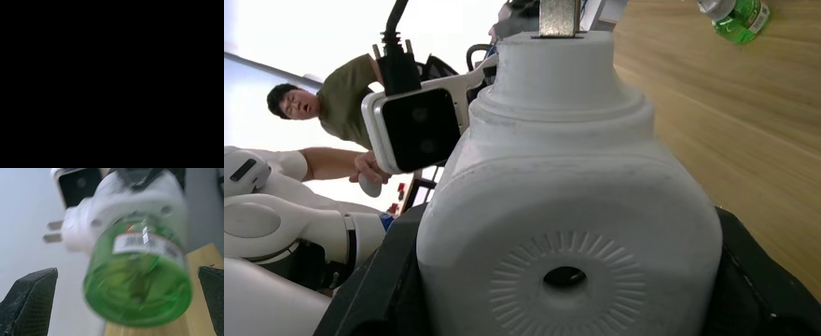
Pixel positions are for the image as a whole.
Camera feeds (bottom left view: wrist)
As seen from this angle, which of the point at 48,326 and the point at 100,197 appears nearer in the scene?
the point at 48,326

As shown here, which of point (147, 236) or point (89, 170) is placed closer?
point (147, 236)

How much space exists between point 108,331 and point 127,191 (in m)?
0.415

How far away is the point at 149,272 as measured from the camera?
88mm

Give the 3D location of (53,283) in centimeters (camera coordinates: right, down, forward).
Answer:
(-2.6, 1.4, 9.3)

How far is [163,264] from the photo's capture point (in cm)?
8.6

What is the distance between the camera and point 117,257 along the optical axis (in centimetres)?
8.6

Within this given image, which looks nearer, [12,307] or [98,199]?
[12,307]

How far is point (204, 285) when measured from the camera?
98mm

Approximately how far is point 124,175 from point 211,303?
8.0 cm

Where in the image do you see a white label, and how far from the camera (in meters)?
[146,242], 0.089 meters

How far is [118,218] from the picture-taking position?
4.39 inches

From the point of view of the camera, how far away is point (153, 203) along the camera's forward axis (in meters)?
0.108

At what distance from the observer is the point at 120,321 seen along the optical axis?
9.9 cm

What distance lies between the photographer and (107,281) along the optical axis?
0.091m

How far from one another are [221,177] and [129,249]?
101.5cm

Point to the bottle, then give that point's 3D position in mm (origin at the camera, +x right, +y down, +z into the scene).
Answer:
(138,274), at (11, 9, 89)

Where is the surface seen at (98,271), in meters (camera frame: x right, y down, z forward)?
(-0.006, 0.008, 0.089)

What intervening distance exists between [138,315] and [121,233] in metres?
0.039
